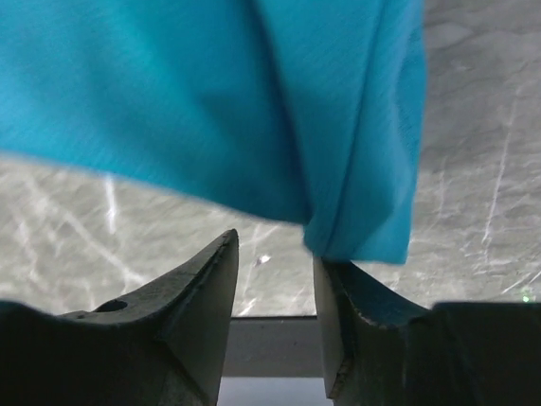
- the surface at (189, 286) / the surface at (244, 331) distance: 21.2 centimetres
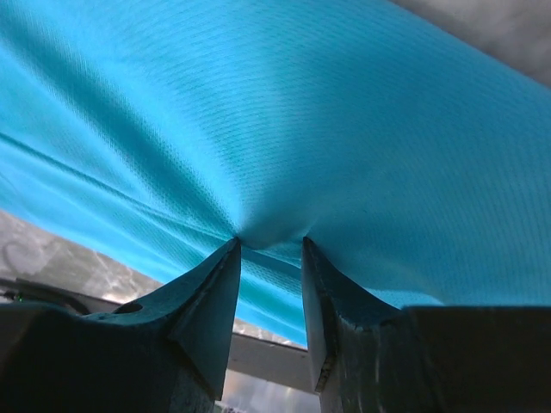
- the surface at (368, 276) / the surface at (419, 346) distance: 11.6 centimetres
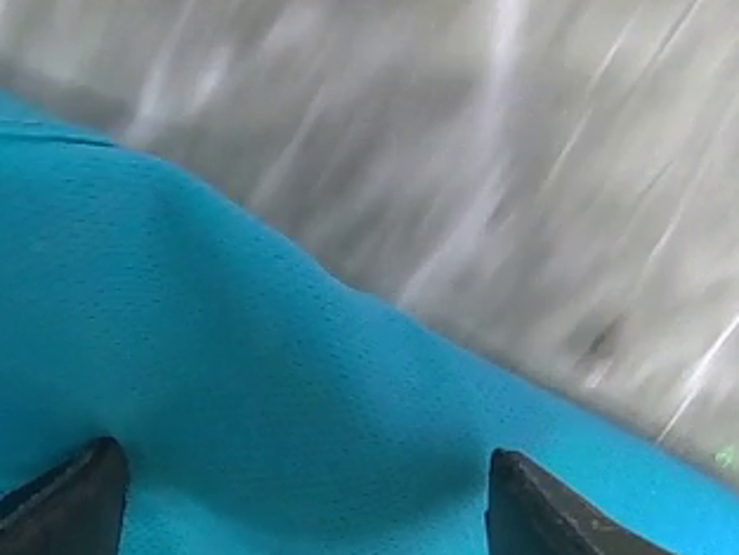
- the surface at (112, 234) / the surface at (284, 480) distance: 5.1 centimetres
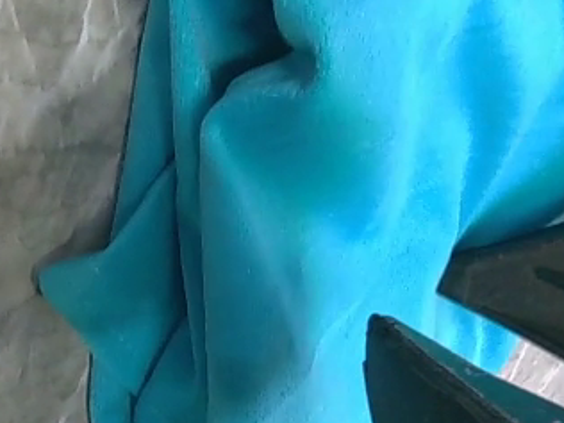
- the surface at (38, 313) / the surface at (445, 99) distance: 12.1 centimetres
